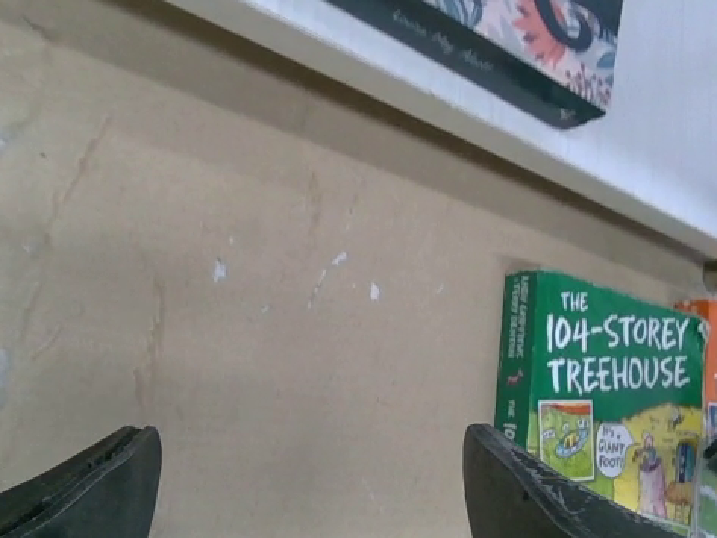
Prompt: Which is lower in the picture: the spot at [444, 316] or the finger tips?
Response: the finger tips

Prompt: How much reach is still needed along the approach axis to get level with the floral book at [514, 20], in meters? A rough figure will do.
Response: 0.13 meters

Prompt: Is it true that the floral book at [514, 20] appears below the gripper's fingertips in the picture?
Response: no

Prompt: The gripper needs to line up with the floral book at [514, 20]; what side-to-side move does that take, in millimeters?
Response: right by 63 millimeters

